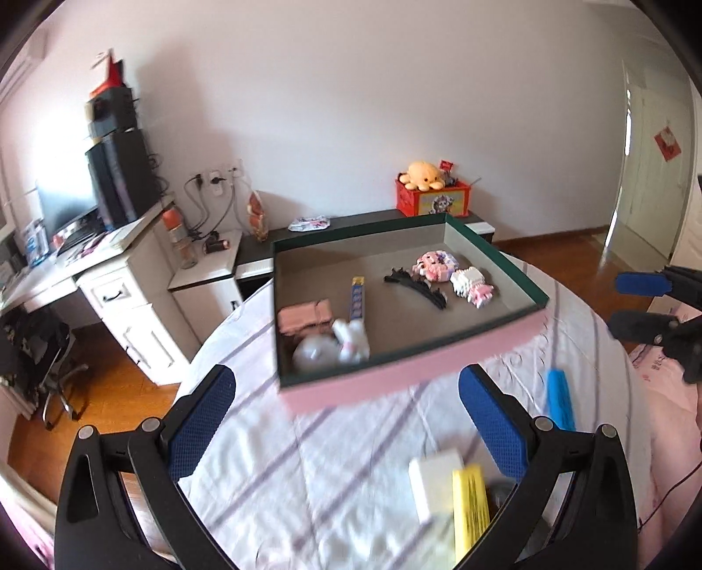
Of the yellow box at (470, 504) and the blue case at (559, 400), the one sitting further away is the blue case.
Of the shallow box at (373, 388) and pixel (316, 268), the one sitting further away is pixel (316, 268).
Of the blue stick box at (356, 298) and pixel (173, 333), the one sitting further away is pixel (173, 333).
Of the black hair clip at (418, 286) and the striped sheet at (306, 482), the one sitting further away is the black hair clip.
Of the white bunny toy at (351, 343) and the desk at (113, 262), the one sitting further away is the desk.
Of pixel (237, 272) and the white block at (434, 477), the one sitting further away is pixel (237, 272).
